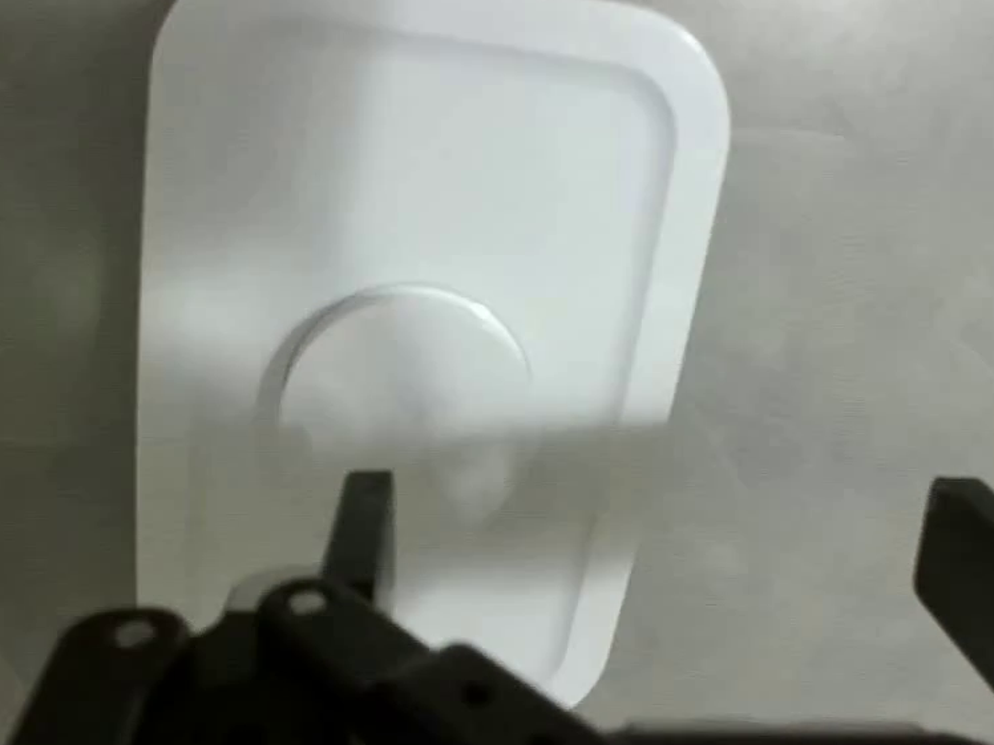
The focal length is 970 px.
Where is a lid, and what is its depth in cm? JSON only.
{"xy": [510, 169], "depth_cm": 18.4}
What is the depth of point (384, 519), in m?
0.137
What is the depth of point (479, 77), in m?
0.178
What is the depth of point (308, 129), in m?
0.179
